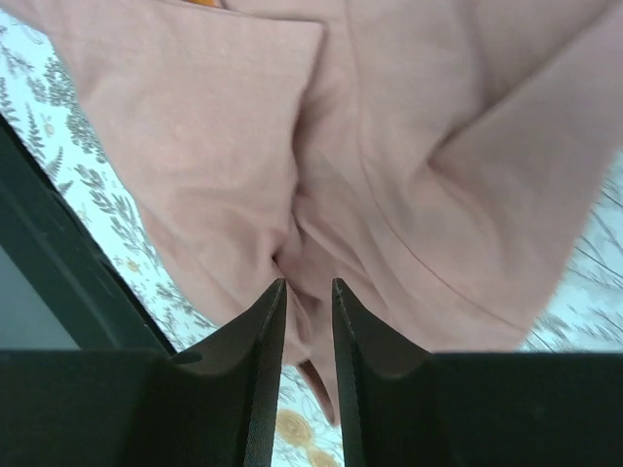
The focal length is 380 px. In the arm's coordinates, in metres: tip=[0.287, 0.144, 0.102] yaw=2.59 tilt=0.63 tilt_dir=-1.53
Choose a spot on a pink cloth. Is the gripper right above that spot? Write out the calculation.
Pink cloth: pixel (414, 150)
Going straight down, the gripper lands at: (368, 219)
Offset right in the picture: about 0.023 m
Offset up in the picture: about 0.042 m
Picture right, in the arm's axes = (cos(yaw), sin(yaw)) = (cos(2.59), sin(2.59)) = (-0.852, 0.524)
Picture up, in the arm's axes = (-sin(yaw), cos(yaw)) = (-0.524, -0.852)
Move = offset right * picture right + offset up * picture up = 0.023 * (-0.852, 0.524) + 0.042 * (-0.524, -0.852) = (-0.042, -0.024) m
Target = tip + move = (0.287, 0.144) + (-0.042, -0.024) = (0.245, 0.120) m
Distance to move = sqrt((-0.042)^2 + (-0.024)^2) = 0.048 m
Lined up (within 0.02 m)? 0.048 >= 0.02, so no
